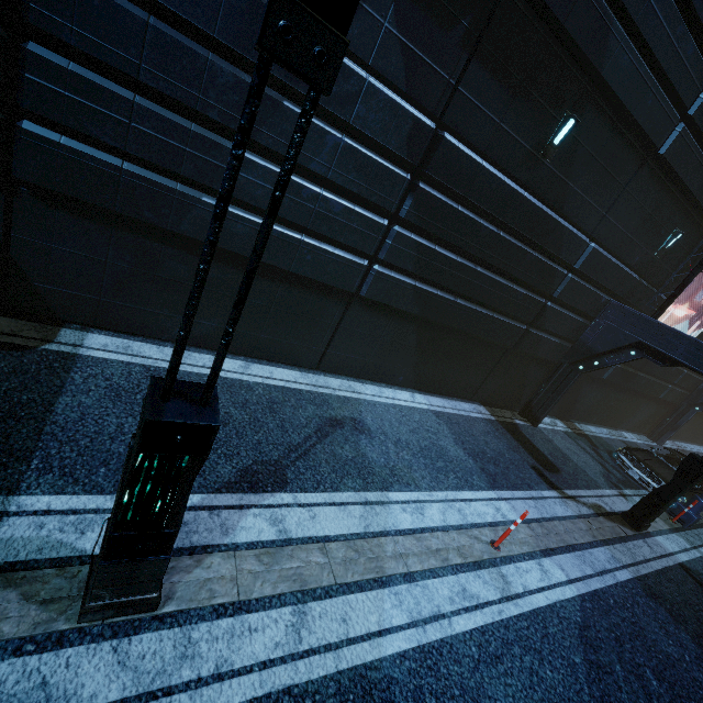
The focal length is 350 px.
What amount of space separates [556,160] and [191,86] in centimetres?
773

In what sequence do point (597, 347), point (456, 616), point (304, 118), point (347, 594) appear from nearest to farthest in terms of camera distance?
point (304, 118) < point (347, 594) < point (456, 616) < point (597, 347)

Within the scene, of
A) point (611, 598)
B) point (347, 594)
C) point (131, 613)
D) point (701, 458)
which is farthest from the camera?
point (701, 458)

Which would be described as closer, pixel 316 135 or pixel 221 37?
pixel 221 37

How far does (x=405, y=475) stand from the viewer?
23.3 ft

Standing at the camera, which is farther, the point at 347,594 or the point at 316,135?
the point at 316,135

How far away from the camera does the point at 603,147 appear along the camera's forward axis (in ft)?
27.6

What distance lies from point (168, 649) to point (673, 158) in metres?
14.0

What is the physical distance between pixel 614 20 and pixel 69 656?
12.1 m

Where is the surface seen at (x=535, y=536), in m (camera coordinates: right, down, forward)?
(3.79, 3.82, 7.25)

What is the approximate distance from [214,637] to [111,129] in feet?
21.6

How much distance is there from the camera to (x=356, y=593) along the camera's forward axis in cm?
458

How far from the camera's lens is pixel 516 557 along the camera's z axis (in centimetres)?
653

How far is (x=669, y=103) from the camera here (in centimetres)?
813

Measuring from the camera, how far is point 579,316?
11.5 meters

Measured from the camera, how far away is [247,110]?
171 centimetres

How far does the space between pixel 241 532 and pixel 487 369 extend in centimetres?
930

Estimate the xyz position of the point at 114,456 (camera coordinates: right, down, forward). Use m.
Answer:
(-3.14, 1.39, 4.66)

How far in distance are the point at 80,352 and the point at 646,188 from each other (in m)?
13.9

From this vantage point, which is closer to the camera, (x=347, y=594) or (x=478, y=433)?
(x=347, y=594)

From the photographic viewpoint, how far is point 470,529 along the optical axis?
21.4ft

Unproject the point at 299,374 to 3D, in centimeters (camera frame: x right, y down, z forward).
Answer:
(-127, 55, 859)

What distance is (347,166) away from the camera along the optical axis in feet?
21.1
